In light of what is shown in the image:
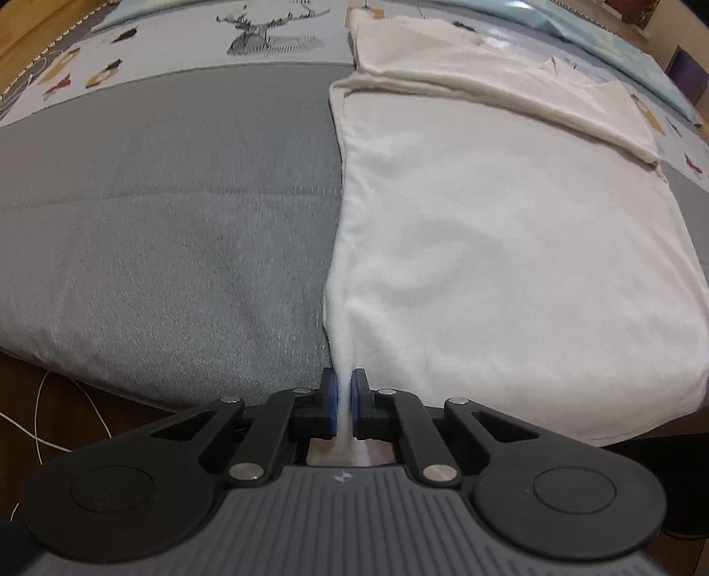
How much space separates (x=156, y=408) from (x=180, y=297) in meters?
0.072

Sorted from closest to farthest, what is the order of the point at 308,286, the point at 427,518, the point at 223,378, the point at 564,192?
the point at 427,518
the point at 223,378
the point at 308,286
the point at 564,192

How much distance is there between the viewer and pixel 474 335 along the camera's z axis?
0.185 metres

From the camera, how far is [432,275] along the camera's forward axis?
199 mm

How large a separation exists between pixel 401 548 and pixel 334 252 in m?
0.171

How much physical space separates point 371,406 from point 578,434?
6.79 inches

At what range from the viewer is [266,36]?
334mm

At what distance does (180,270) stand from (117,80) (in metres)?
0.364

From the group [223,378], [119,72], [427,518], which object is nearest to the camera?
[427,518]

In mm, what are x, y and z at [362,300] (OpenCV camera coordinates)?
(10, 2, 187)

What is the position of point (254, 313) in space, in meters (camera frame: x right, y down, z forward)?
(-0.052, 0.010, 0.188)

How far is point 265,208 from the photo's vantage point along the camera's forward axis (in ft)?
0.716

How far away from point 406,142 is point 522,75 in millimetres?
236

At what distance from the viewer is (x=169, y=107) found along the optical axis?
26.8 centimetres

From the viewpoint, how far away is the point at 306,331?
18.5 cm

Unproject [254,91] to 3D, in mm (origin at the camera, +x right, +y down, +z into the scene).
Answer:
(-91, -206, 277)

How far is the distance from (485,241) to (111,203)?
11.62 inches

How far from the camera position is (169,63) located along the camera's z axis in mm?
309

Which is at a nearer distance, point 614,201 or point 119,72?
point 614,201

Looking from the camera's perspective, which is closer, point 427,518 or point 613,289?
point 427,518

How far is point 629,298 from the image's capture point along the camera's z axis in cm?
20.3

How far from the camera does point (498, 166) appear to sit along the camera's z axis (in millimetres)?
247
